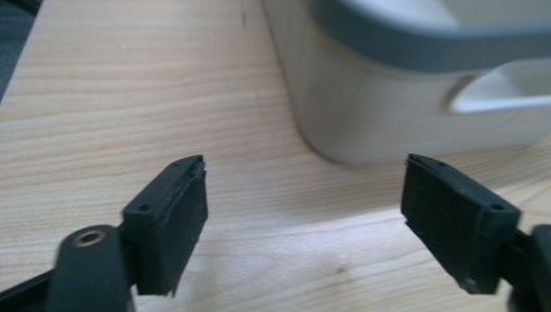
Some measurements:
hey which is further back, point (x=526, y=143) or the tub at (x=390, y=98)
point (x=526, y=143)
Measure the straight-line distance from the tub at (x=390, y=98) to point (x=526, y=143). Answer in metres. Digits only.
0.14
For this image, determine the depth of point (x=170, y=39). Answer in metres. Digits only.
0.21
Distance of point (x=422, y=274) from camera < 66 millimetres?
No
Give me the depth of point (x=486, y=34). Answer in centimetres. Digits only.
9
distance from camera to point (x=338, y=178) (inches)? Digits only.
6
